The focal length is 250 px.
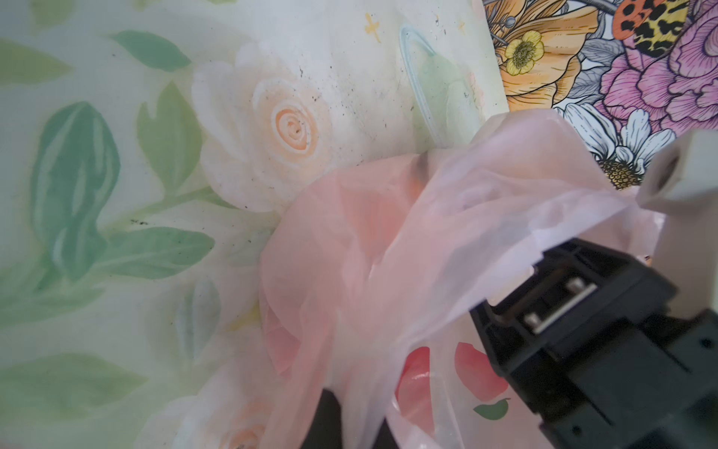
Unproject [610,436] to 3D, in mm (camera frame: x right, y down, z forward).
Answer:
(93, 73, 90)

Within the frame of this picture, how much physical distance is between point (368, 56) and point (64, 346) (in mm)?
242

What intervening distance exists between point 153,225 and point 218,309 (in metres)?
0.048

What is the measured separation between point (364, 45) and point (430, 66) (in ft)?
0.357

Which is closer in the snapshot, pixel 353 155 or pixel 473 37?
pixel 353 155

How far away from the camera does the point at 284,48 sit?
161 mm

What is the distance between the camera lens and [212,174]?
0.424ft

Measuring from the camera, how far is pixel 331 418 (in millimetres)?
66

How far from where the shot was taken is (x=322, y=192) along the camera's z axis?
6.74 inches

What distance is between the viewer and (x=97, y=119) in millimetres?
102

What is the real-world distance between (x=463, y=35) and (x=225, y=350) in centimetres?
43.7

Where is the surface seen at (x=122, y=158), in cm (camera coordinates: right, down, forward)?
(-9.7, -2.3, 10.7)

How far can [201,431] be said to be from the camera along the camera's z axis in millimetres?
119

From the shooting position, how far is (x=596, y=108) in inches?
16.78

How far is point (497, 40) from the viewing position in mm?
439

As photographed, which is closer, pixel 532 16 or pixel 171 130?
pixel 171 130

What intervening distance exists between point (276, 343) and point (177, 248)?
71 mm

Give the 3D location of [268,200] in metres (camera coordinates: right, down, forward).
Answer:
(-0.048, -0.009, 0.148)

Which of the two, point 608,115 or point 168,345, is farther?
point 608,115

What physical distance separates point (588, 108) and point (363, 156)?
1.570 feet

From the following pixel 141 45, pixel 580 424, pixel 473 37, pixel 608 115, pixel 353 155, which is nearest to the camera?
pixel 580 424

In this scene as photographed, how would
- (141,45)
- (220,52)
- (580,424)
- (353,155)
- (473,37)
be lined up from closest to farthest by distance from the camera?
(580,424) < (141,45) < (220,52) < (353,155) < (473,37)

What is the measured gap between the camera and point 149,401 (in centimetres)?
10.7
